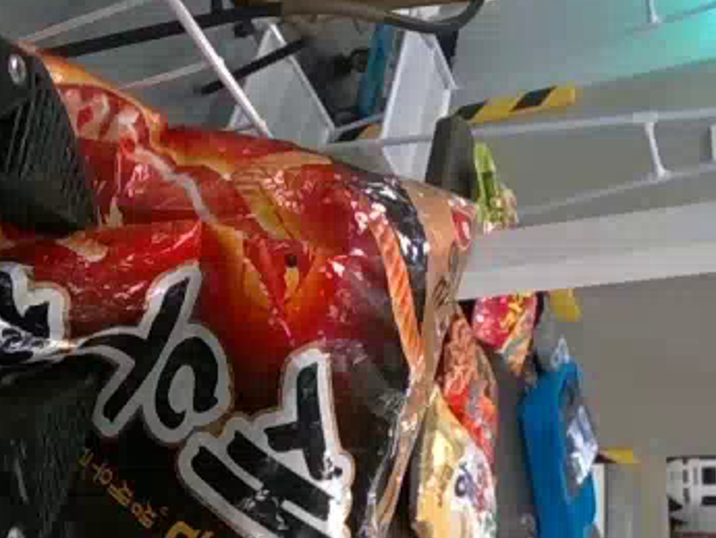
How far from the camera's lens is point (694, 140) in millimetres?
1725

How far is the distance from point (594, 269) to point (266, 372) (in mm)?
124

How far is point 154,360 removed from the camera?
0.162 metres

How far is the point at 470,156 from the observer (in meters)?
1.336

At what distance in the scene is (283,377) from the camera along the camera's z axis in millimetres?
160

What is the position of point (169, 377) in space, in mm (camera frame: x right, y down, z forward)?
(-37, 21, 162)

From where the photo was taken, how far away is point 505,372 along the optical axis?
1.314 meters

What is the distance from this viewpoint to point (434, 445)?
94.6cm

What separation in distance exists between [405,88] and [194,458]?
5.859 ft

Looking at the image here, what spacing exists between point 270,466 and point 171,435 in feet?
0.068

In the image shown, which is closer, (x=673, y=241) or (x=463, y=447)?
(x=673, y=241)

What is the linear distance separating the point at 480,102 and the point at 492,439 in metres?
1.377

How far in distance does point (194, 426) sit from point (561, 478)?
53.03 inches

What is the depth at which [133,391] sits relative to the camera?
0.529 feet

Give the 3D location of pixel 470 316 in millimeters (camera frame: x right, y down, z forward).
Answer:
(164, 71, 1193)

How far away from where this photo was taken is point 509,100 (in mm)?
2205

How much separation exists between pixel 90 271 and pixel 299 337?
0.042 meters

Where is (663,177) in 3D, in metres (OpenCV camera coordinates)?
(0.629, -0.188, 1.678)

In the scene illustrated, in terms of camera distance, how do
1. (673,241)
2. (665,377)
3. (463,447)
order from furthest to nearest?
1. (665,377)
2. (463,447)
3. (673,241)

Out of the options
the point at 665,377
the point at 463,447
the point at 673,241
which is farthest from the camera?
the point at 665,377

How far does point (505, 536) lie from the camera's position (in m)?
1.231
